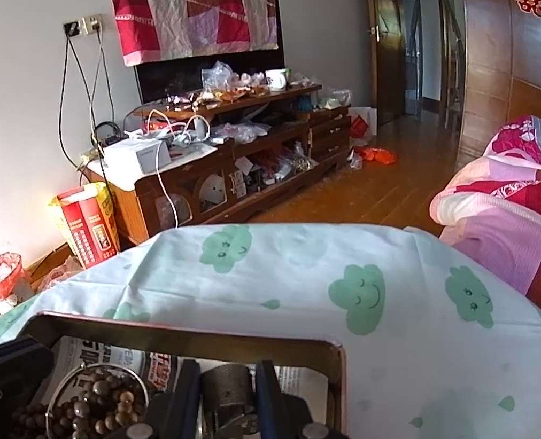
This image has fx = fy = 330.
Q1. Which has the larger distance to the camera, the point at x=441, y=418 or the point at x=91, y=345?
A1. point at x=91, y=345

Q2. Camera distance of the point at x=242, y=209 in m? A rough figure will do.
A2. 1.45

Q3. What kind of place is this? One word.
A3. Bedroom

Q4. Given the point at x=267, y=343 and the point at x=365, y=133, return the one farther from the camera.
A4. point at x=365, y=133

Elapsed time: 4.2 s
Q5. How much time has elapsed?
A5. 4.2 seconds

Q6. Is the spot at x=420, y=323 nearer the camera than the point at x=351, y=384 is?
A6. No.

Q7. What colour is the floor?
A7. The floor is brown.

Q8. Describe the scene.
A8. A pale cloth with green smiling flower shapes covers the surface in front, where a tray lined with printed paper holds dark beads. Behind it, a cluttered wooden cabinet stands against the wall below a dark screen partly draped with a red and white cloth. Pink bedding is on the right, and a doorway is open at the back.

